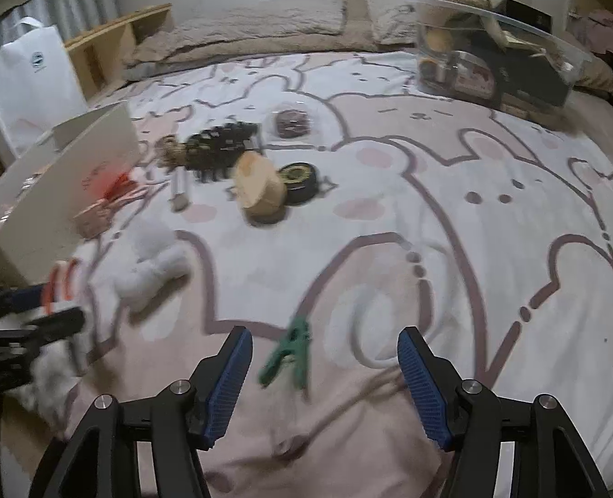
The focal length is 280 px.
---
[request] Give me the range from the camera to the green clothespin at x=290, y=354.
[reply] It's about 17.4 cm away.
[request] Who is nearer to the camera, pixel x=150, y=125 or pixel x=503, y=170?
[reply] Pixel x=503, y=170 is in front.
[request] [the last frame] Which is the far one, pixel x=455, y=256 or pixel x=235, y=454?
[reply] Pixel x=455, y=256 is deeper.
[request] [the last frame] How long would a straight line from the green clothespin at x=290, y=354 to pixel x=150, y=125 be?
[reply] Close to 57.8 cm.
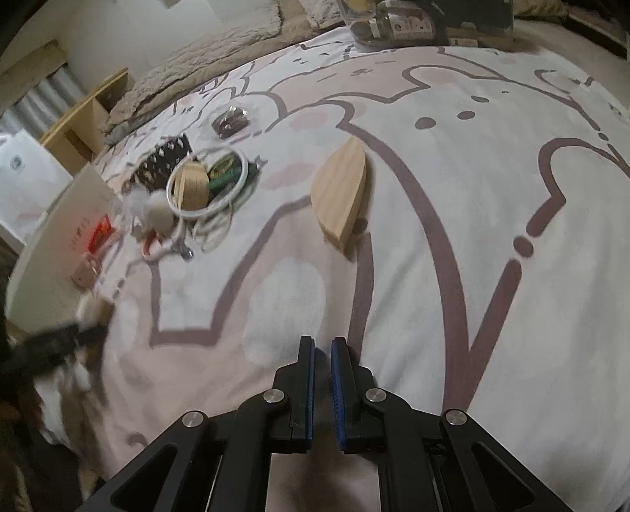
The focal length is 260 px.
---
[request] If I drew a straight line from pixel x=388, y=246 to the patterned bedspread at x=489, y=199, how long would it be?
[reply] 7.2 cm
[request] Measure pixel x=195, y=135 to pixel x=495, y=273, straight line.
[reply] About 47.7 cm, straight-line.
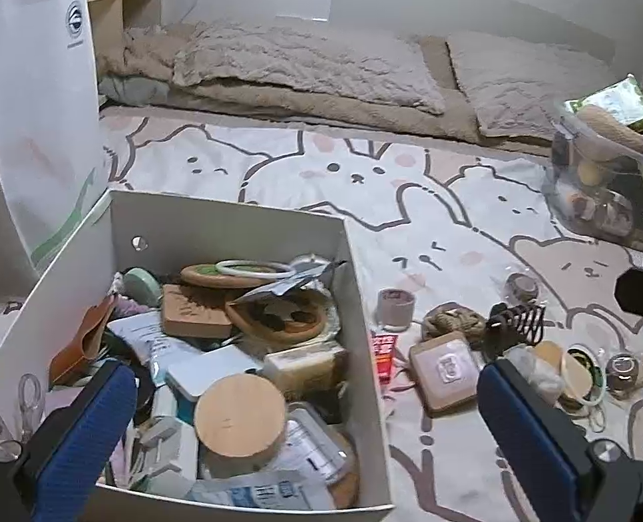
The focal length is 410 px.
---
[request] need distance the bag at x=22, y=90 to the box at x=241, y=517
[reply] Looks like 40.6 cm.
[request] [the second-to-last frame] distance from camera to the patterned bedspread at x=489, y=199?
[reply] 13.0 cm from the camera.
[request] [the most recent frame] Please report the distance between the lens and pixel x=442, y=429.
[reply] Looks like 36.5 cm.
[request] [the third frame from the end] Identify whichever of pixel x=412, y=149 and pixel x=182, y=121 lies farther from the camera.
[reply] Probably pixel x=182, y=121.
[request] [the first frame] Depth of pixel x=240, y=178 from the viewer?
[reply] It's roughly 28.6 cm from the lens.
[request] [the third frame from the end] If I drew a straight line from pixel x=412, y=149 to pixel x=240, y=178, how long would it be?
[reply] Roughly 21.5 cm in a straight line.
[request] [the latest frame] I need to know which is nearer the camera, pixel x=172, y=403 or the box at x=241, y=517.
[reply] Pretty sure it's the box at x=241, y=517.
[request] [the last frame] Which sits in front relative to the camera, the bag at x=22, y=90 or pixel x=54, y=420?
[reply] Pixel x=54, y=420 is in front.
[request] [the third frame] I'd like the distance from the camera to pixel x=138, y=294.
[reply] The depth is 39.8 cm.
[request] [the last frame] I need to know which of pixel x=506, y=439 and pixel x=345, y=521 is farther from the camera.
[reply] That would be pixel x=345, y=521.
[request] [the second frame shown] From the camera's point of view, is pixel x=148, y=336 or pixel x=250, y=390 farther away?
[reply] Looks like pixel x=148, y=336.
